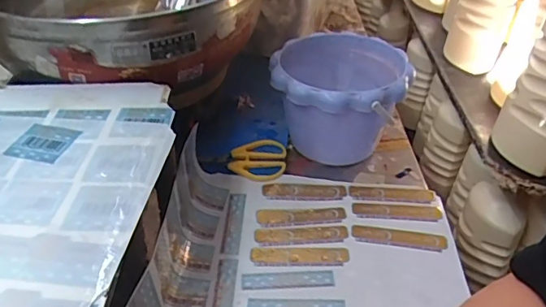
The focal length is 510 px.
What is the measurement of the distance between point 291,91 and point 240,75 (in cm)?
19.5

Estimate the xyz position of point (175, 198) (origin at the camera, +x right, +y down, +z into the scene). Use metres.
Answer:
(-0.089, 0.041, 0.462)

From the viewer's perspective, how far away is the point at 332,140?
56.9 centimetres

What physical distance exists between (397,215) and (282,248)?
0.430ft

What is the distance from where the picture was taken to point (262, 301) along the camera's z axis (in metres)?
0.443

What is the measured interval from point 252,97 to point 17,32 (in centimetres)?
32.7

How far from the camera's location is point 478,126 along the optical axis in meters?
0.633

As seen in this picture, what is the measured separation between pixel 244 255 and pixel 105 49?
0.228m

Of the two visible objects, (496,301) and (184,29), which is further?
(184,29)

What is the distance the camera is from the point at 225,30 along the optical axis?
495 millimetres

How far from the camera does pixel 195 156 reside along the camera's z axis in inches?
21.41

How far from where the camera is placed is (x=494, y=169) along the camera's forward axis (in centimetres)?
56.6

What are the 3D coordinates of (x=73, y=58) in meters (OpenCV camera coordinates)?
(-0.179, -0.086, 0.453)

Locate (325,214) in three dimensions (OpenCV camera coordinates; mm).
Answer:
(55, 65, 532)

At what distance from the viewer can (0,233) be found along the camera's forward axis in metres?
0.331

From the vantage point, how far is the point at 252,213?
53.1 centimetres

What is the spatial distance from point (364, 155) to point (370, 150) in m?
0.012

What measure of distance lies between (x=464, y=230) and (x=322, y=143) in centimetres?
25.1

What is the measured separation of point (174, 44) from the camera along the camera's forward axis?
1.511 ft

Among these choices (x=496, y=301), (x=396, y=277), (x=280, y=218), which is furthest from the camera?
(x=280, y=218)

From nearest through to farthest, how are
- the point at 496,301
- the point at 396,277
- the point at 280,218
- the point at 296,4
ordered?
the point at 496,301
the point at 396,277
the point at 280,218
the point at 296,4

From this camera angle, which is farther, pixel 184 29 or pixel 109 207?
pixel 184 29

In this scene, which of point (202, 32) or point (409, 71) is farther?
point (409, 71)
